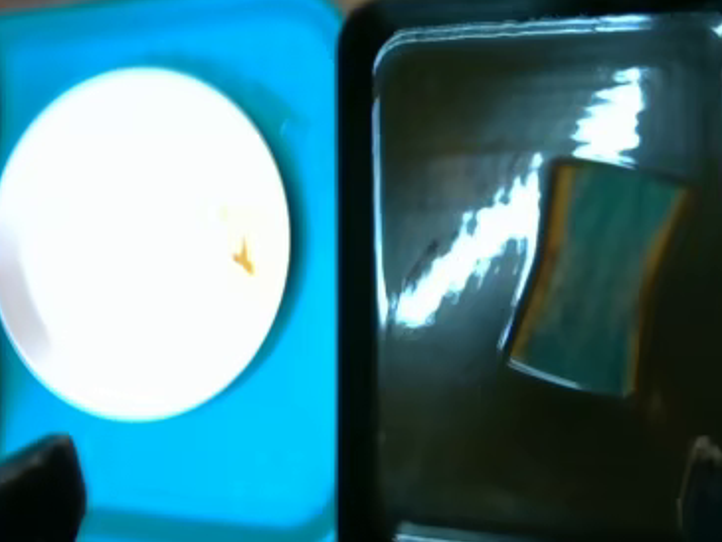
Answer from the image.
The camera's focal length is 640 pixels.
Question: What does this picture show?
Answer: It shows a slightly blurry view from above of a white plate on a blue tray next to a green sponge-like item in a black tray.

Question: I need to know which is nearer the camera, the surface at (121, 424) or the surface at (406, 99). Use a full sentence.
Answer: Of the surface at (121, 424) and the surface at (406, 99), the one in front from the camera's view is the surface at (406, 99).

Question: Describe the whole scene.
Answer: A bright blue tray and a shiny black tray sit side by side. The blue one holds a white round plate with a small orange-brown mark on it, and the black one holds a green sponge-like block with orange-brown edges. Dark gripper tips show at the lower left and lower right corners.

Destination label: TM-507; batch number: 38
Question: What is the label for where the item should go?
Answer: TM-507

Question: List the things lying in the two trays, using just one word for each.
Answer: Plate, sponge

